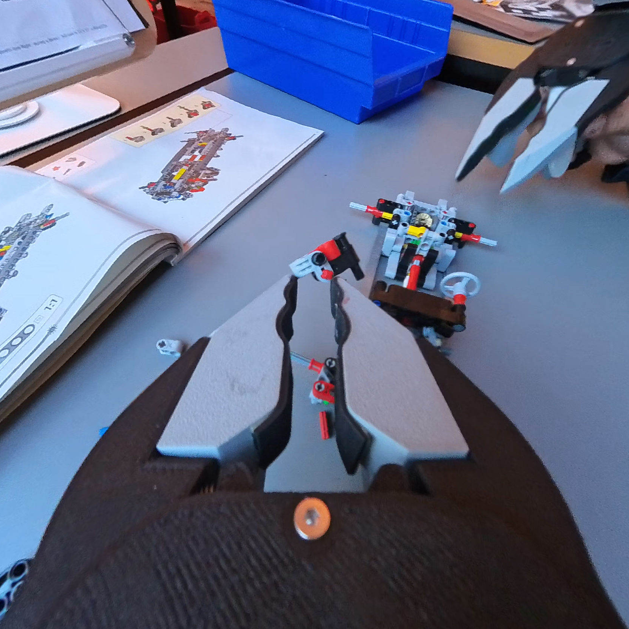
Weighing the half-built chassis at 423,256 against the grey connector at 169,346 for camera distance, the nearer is the grey connector.
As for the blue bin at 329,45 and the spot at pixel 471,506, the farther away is the blue bin at 329,45.
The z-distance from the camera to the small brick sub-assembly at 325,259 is 0.14m.
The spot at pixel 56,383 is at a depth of 0.18m.
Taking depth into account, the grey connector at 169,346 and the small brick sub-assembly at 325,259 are 0.12m apart.
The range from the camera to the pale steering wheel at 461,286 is 0.20m.
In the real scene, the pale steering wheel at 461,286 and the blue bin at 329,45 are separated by 0.35m, point to point.
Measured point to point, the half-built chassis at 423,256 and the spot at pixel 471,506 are 0.20m apart.
